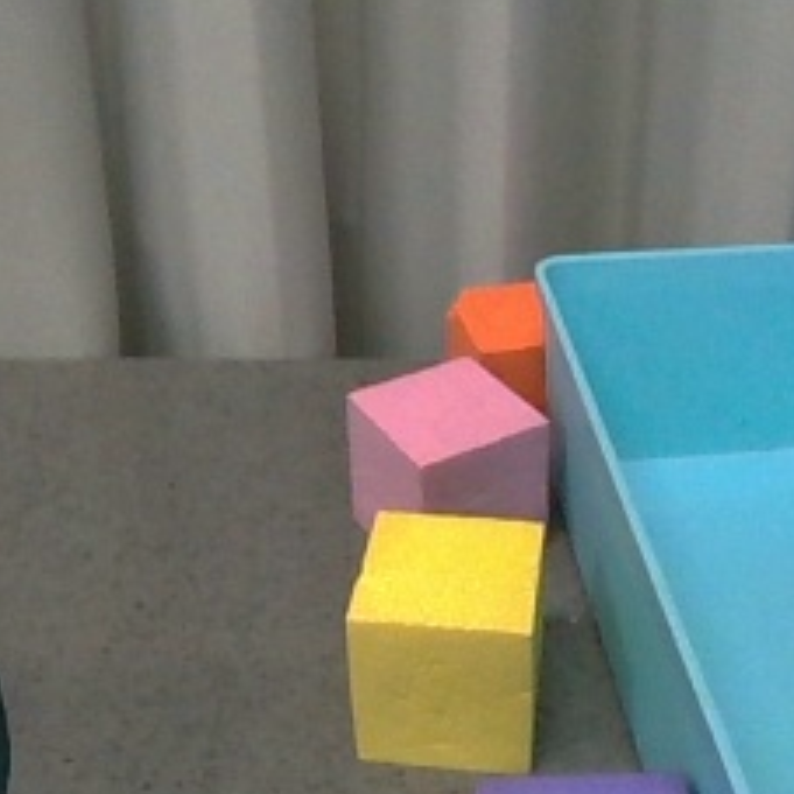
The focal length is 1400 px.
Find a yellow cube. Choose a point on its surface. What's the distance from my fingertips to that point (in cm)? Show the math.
Where the fingertips would meet: at (545, 701), depth ~ 10.0 cm
Yellow cube: at (445, 606), depth ~ 43.8 cm
Forward = object depth - fingertip depth = 43.8 - 10.0 = 33.8 cm
Right of the fingertips ~ -0.5 cm
Down from the fingertips ~ 4.6 cm
Straight-line distance = sqrt(forward**2 + right**2 + down**2) = sqrt(33.8**2 + (-0.5)**2 + 4.6**2) = 34.1 cm
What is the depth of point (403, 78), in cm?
68.8
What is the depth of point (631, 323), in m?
0.595
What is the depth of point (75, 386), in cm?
68.9
